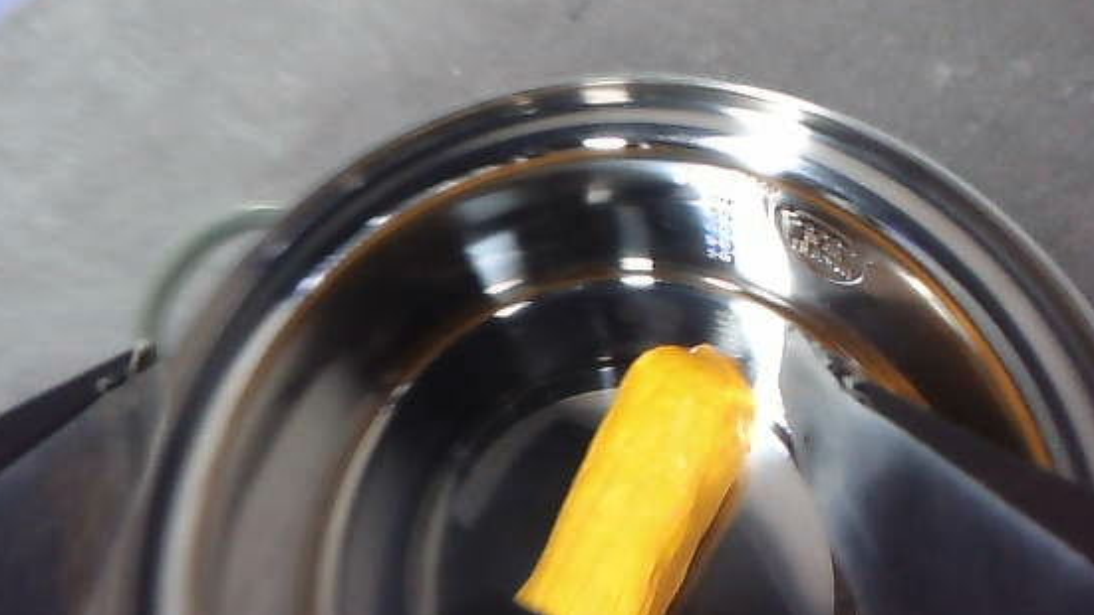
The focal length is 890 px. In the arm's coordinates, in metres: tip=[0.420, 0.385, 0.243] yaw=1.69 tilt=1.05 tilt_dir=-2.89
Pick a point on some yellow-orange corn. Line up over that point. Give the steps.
Yellow-orange corn: at (656, 498)
Going straight down, the gripper lands at: (580, 595)
Error right in the picture ≈ 0.022 m
Error up in the picture ≈ 0.023 m
Picture right, in the arm's axes = (cos(yaw), sin(yaw)) = (cos(1.69), sin(1.69)) = (-0.119, 0.993)
Picture up, in the arm's axes = (-sin(yaw), cos(yaw)) = (-0.993, -0.119)
Move = error right × picture right + error up × picture up = 0.022 × (-0.119, 0.993) + 0.023 × (-0.993, -0.119) = (-0.025, 0.019) m
Goal = tip + move = (0.420, 0.385) + (-0.025, 0.019) = (0.395, 0.404) m
Distance to move = √((-0.025)² + 0.019²) = 0.031 m
Lined up to begin with (within 0.02 m)? 0.031 ≥ 0.02, so no
